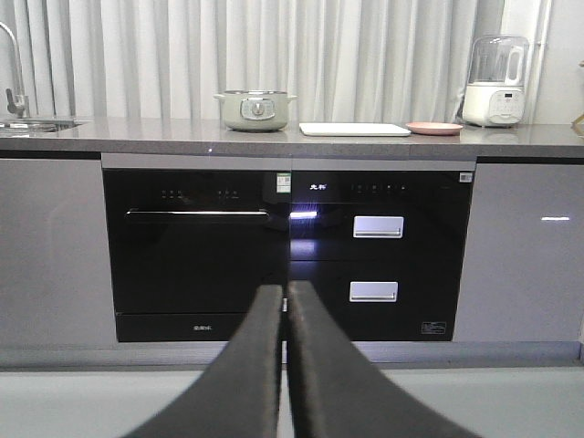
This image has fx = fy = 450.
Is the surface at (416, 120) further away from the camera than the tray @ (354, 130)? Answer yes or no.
Yes.
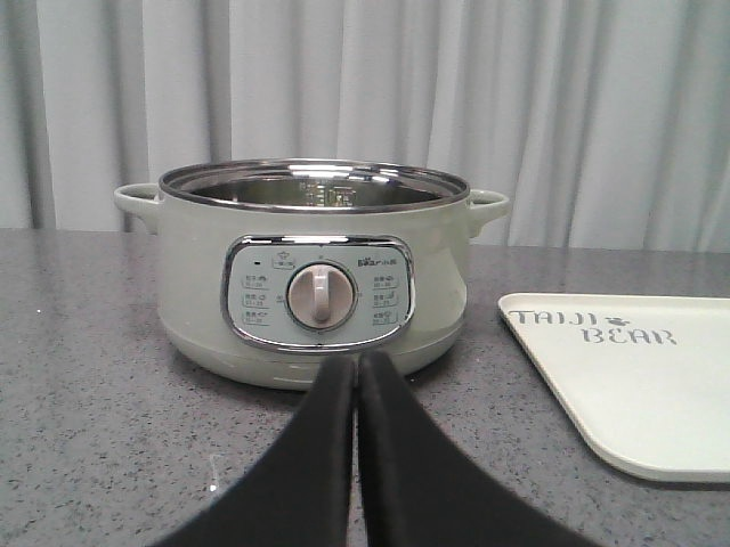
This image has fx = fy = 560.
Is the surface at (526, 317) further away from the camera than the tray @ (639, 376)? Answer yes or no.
Yes.
